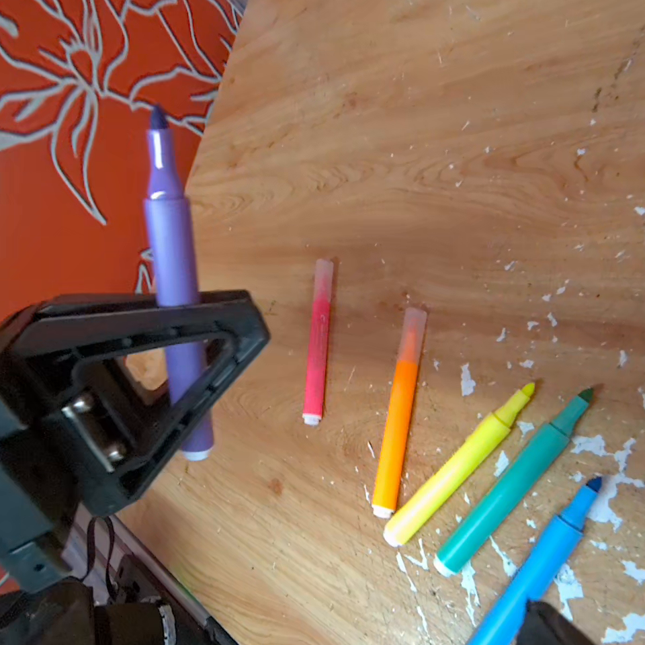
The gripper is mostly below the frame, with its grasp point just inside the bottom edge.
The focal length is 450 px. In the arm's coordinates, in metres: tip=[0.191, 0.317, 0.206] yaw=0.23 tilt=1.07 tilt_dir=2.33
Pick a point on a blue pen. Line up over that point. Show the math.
Blue pen: at (523, 584)
Where the gripper would land: (568, 603)
Gap right in the picture: about -0.016 m
Gap up in the picture: about 0.008 m
Picture right, in the arm's axes = (cos(yaw), sin(yaw)) = (cos(0.23), sin(0.23)) = (0.974, 0.228)
Picture up, in the arm's axes = (-sin(yaw), cos(yaw)) = (-0.228, 0.974)
Move = gap right * picture right + gap up * picture up = -0.016 * (0.974, 0.228) + 0.008 * (-0.228, 0.974) = (-0.017, 0.004) m
Target = tip + move = (0.191, 0.317) + (-0.017, 0.004) = (0.174, 0.321) m
Length of the move = sqrt((-0.017)^2 + 0.004^2) = 0.017 m
Lined up already (within 0.02 m)? 0.017 < 0.02, so yes
